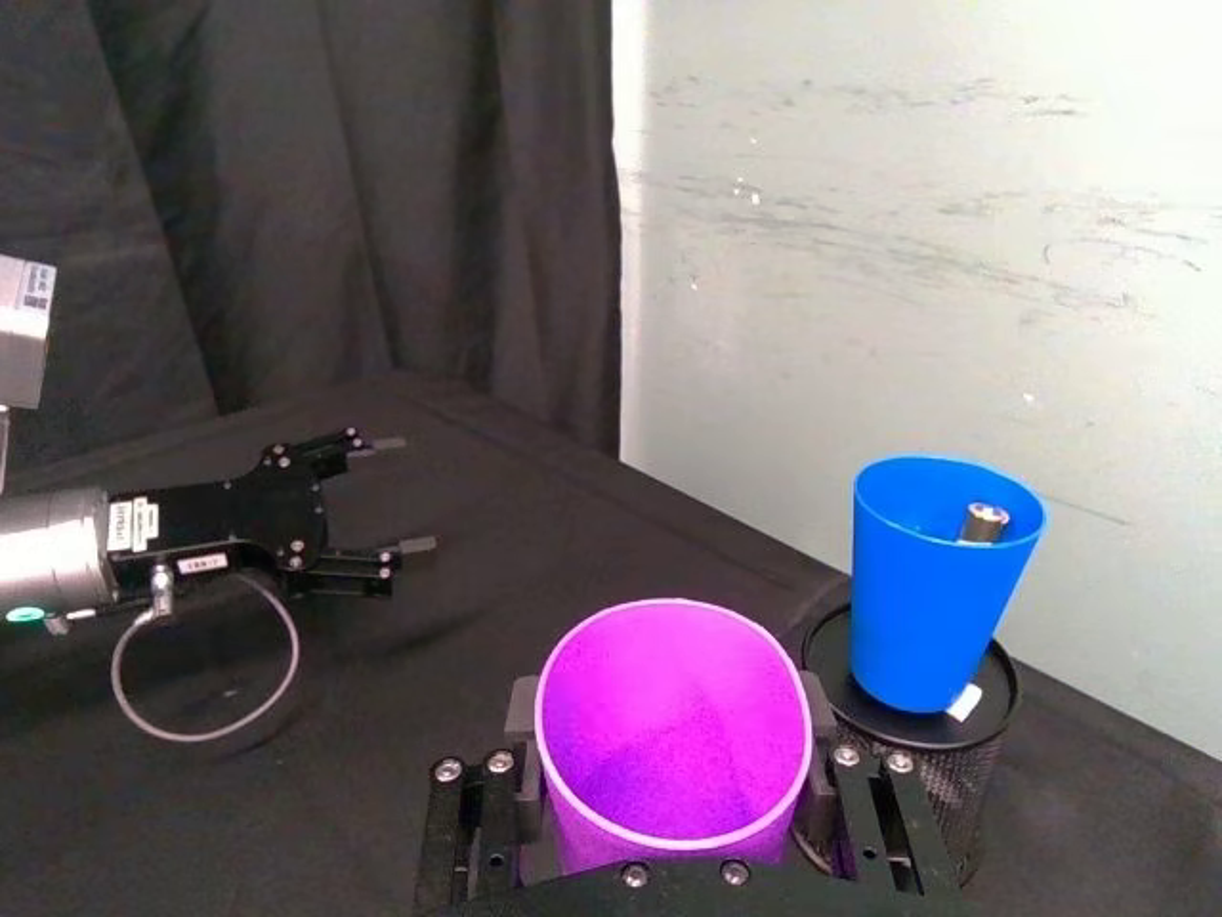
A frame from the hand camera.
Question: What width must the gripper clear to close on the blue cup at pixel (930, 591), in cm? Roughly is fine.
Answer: Close to 5 centimetres.

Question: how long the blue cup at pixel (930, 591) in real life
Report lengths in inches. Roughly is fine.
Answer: That's around 4 inches.

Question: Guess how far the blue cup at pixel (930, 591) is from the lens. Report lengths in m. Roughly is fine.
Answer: Somewhere near 0.25 metres.

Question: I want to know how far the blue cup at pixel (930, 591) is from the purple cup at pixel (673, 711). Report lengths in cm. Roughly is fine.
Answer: Looks like 12 centimetres.

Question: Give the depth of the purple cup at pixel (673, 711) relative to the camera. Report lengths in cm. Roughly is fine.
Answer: Looks like 17 centimetres.

